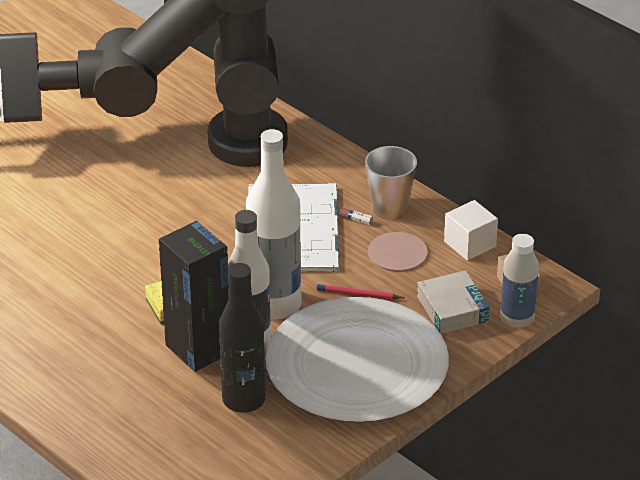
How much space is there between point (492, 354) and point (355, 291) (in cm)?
23.0

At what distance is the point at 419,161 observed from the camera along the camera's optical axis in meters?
3.685

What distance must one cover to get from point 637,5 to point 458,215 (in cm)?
238.3

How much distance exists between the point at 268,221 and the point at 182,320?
18.1cm

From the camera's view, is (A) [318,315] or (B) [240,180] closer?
(A) [318,315]

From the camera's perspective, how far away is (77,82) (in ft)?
10.674

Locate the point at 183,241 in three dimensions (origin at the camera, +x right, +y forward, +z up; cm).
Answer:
(-18.5, 288.6, -0.2)

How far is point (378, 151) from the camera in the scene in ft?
10.576

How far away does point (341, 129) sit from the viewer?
149.90 inches

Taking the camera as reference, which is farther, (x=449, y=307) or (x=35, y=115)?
(x=35, y=115)

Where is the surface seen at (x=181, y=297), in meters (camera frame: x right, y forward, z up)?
(-0.190, 2.909, -0.079)

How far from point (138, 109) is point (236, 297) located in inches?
22.03

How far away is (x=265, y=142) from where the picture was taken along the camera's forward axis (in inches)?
113.74

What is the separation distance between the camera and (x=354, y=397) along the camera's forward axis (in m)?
2.929

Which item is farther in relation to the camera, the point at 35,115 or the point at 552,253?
the point at 552,253

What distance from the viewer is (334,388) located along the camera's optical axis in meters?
2.943

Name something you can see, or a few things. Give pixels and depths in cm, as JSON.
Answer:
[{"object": "cup", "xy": [390, 180], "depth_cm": 317.2}, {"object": "coaster", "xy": [397, 251], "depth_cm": 317.1}]

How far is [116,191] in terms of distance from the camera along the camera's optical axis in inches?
129.55
